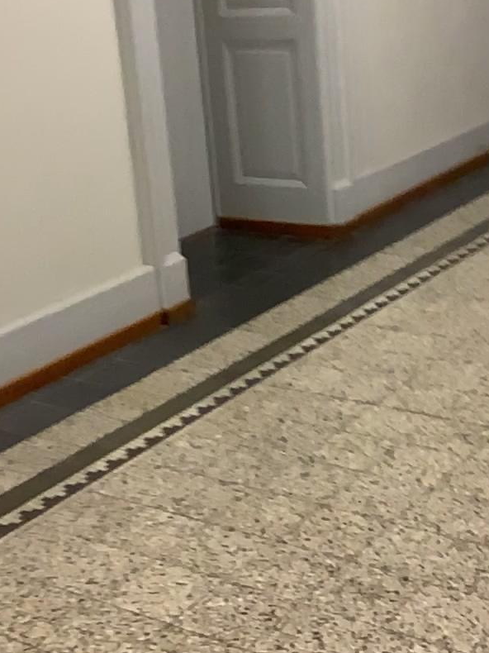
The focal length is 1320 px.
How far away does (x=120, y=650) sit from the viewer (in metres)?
2.78

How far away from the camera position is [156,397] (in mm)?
4083

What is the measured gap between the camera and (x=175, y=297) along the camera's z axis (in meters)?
4.85

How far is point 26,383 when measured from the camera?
14.0ft

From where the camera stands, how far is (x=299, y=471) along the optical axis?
11.6ft

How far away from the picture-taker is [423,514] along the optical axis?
325cm

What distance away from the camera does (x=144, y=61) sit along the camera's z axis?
15.0 feet

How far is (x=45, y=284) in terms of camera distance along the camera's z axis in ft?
14.3

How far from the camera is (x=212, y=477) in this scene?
139 inches
